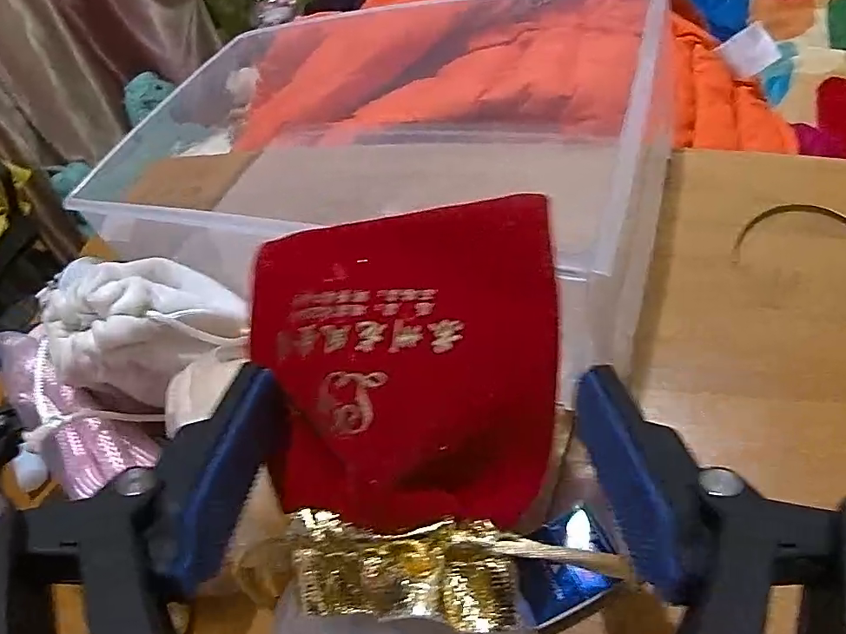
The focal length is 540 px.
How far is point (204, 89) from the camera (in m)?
0.299
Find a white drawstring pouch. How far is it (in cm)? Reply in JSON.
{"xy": [126, 328], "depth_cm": 13.4}
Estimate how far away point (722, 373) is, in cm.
15.6
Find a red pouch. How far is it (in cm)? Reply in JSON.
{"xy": [406, 336], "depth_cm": 10.2}
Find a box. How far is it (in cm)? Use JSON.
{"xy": [400, 108], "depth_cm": 30.4}
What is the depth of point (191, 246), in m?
0.186
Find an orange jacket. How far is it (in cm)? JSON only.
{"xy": [555, 65], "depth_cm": 24.0}
